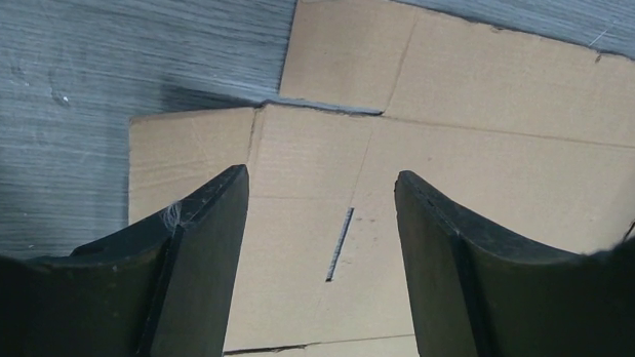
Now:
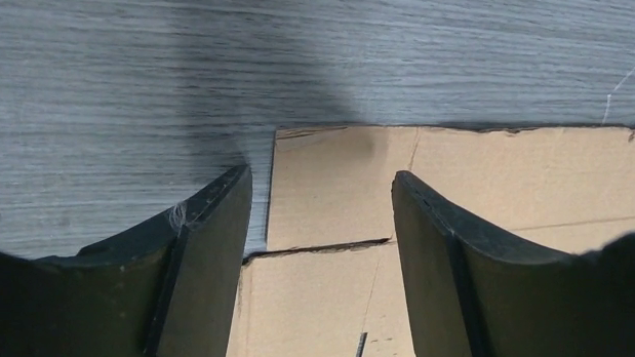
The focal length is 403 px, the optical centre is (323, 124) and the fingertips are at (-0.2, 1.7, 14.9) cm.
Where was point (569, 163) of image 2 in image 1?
[543, 72]
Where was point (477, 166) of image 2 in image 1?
[464, 56]
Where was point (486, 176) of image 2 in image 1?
[471, 68]
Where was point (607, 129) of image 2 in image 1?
[577, 47]
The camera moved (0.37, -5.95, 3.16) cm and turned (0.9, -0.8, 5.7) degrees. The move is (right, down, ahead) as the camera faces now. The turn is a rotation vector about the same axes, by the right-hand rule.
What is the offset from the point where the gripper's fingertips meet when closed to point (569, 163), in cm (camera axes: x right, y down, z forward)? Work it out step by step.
Same point in image 1: (543, 72)
Lens distortion: small
With the camera's turn undone = (543, 72) rotated by (-0.9, 0.8, -5.7) degrees = (544, 56)
Parallax in y = 56 - 163 = -107 px
Pixels from centre = 56 - 124 = -68 px
Depth = (focal length * move down - pixels from centre * move ahead) / parallax = (403 * (-5.95) - (-68) * 3.16) / (-107) = (-2397.85 - (-214.88)) / (-107) = -2182.97 / (-107) = 20.4 cm
Right of the camera = (x - centre x) * depth / focal length = (569 - 323) * 20.4 / 403 = 12.5 cm
Down from the camera = (y - centre y) * depth / focal length = (163 - 124) * 20.4 / 403 = 2.0 cm
Offset = (right, down, depth) - fingertips = (12.5, 2.0, 20.4) - (-0.2, 1.7, 14.9) = (12.7, 0.3, 5.5) cm
Between the fingers? no
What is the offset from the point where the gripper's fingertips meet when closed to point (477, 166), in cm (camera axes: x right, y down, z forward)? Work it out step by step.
Same point in image 1: (464, 56)
Lens distortion: small
With the camera's turn undone = (464, 56) rotated by (-0.9, 0.8, -5.7) degrees = (463, 48)
Parallax in y = 48 - 166 = -118 px
Pixels from centre = 48 - 124 = -76 px
Depth = (focal length * move down - pixels from centre * move ahead) / parallax = (403 * (-5.95) - (-76) * 3.16) / (-118) = (-2397.85 - (-240.16)) / (-118) = -2157.69 / (-118) = 18.3 cm
Right of the camera = (x - centre x) * depth / focal length = (477 - 323) * 18.3 / 403 = 7.0 cm
Down from the camera = (y - centre y) * depth / focal length = (166 - 124) * 18.3 / 403 = 1.9 cm
Offset = (right, down, depth) - fingertips = (7.0, 1.9, 18.3) - (-0.2, 1.7, 14.9) = (7.2, 0.2, 3.4) cm
Between the fingers? no
